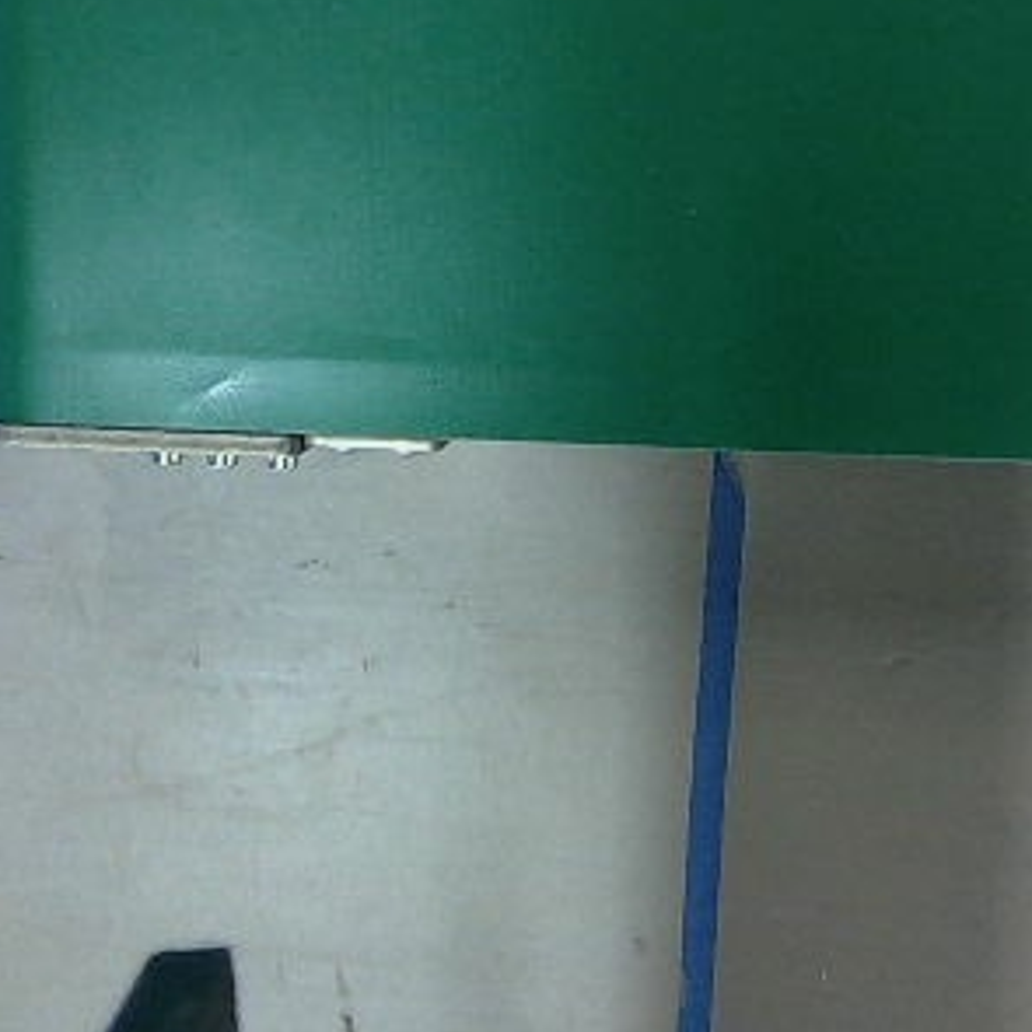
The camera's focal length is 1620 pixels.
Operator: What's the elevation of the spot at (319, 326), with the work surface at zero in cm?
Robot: Measured up from the work surface, the spot at (319, 326) is at 6.8 cm.
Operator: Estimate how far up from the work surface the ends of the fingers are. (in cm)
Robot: The tool tip's height over the work surface is 30.6 cm.
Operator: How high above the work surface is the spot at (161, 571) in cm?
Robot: Relative to the work surface, the height of the spot at (161, 571) is 0.0 cm.
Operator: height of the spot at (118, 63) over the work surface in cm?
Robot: The spot at (118, 63) is 6.8 cm above the work surface.
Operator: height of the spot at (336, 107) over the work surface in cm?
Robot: Relative to the work surface, the height of the spot at (336, 107) is 6.8 cm.
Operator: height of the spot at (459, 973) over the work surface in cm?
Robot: The spot at (459, 973) is 0.0 cm above the work surface.
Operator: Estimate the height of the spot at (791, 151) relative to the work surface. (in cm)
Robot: Relative to the work surface, the height of the spot at (791, 151) is 6.8 cm.
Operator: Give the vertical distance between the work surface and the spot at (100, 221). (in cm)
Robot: Measured up from the work surface, the spot at (100, 221) is at 6.8 cm.
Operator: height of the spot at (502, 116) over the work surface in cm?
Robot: Relative to the work surface, the height of the spot at (502, 116) is 6.8 cm.
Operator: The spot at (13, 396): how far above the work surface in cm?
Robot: Measured up from the work surface, the spot at (13, 396) is at 6.8 cm.
